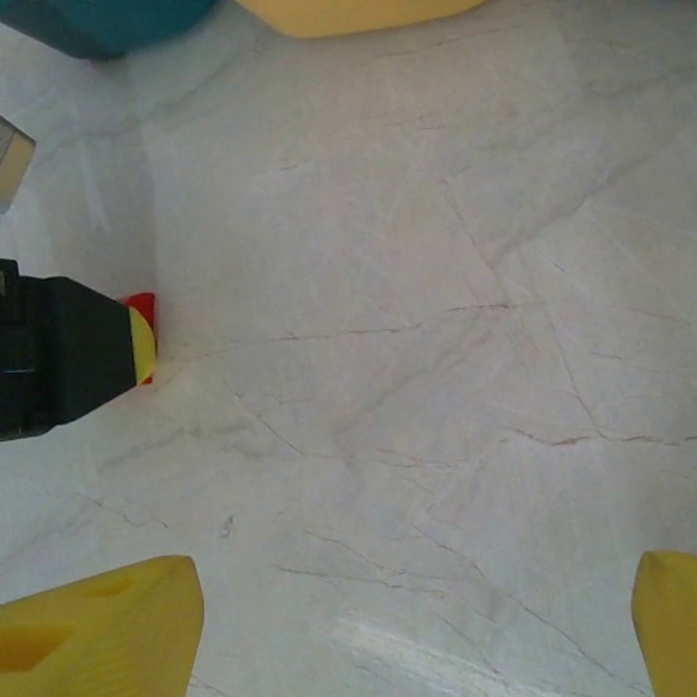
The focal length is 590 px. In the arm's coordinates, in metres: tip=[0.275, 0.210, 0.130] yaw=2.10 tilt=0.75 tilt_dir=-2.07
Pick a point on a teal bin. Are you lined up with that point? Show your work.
Teal bin: at (84, 29)
Where the gripper would land if it went straight down: (570, 517)
Gap right in the picture ≈ -0.222 m
Gap up in the picture ≈ 0.239 m
Picture right, in the arm's axes = (cos(yaw), sin(yaw)) = (cos(2.10), sin(2.10)) = (-0.505, 0.863)
Picture up, in the arm's axes = (-sin(yaw), cos(yaw)) = (-0.863, -0.505)
Move = gap right × picture right + gap up × picture up = -0.222 × (-0.505, 0.863) + 0.239 × (-0.863, -0.505) = (-0.094, -0.312) m
Goal = tip + move = (0.275, 0.210) + (-0.094, -0.312) = (0.181, -0.102) m
Length of the move = √((-0.094)² + (-0.312)²) = 0.326 m
Lined up (within 0.02 m)? 0.326 ≥ 0.02, so no
